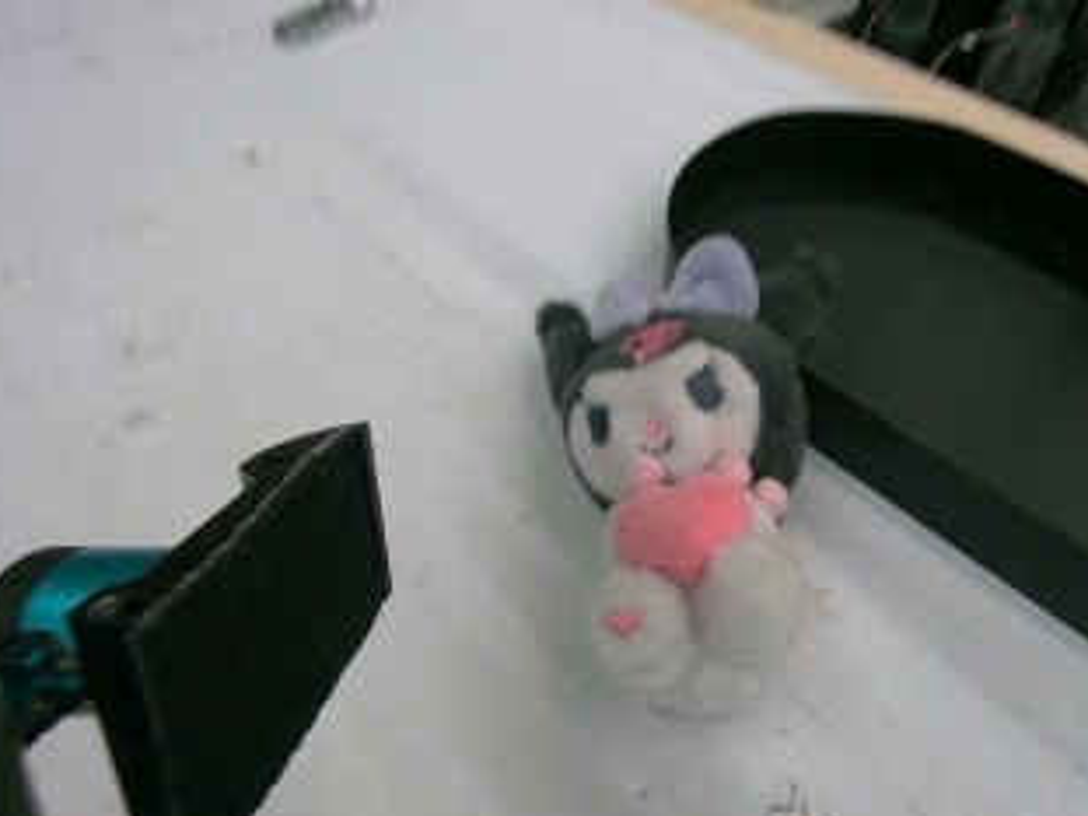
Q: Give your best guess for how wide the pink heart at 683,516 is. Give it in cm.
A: Best guess: 2.7 cm.
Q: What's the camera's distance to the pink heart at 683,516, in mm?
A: About 160 mm.
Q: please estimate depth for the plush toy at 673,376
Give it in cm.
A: Its depth is about 18.3 cm.
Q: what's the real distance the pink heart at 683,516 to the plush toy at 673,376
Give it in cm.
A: Around 3.9 cm, point to point.
